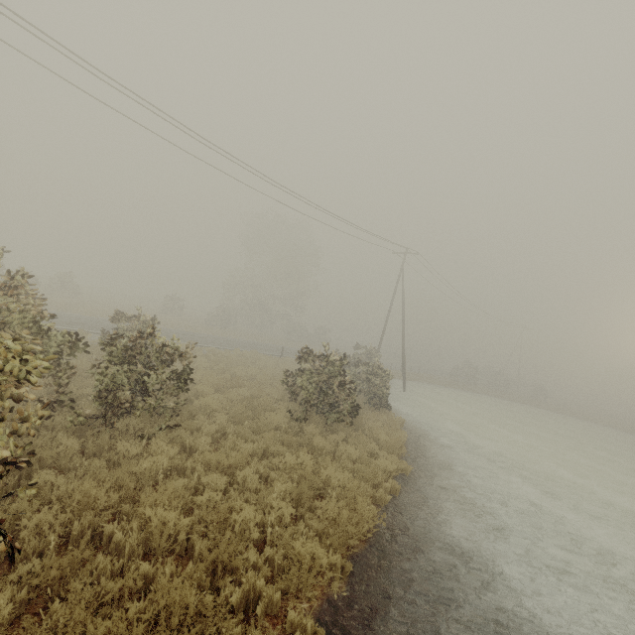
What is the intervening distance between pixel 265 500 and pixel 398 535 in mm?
2858

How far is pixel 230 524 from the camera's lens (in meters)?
5.08

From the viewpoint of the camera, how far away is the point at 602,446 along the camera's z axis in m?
24.5

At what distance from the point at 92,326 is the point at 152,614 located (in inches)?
793

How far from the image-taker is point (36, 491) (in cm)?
461

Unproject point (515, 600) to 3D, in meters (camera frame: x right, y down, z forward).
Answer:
(3.44, 4.93, 5.52)

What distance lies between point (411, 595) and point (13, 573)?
17.5 feet

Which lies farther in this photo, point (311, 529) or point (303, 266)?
point (303, 266)

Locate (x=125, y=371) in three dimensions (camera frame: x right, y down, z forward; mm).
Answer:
(-4285, 1207, 7086)

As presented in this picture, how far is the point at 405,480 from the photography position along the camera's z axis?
9.16 m

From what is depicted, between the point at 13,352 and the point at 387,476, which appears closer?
the point at 13,352

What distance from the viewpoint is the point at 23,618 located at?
3.38m

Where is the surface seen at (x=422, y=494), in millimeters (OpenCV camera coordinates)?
(2828, 4785, 8578)

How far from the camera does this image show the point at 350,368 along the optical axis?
68.0 ft

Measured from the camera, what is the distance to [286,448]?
8.34 meters

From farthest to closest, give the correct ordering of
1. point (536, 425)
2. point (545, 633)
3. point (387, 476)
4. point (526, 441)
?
1. point (536, 425)
2. point (526, 441)
3. point (387, 476)
4. point (545, 633)

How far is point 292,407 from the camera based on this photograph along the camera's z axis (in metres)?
12.3

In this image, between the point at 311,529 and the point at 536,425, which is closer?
the point at 311,529

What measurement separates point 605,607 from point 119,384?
10.7m

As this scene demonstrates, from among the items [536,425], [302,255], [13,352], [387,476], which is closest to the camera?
[13,352]

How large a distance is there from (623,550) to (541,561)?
12.4 ft

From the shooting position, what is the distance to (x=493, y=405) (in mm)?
33781
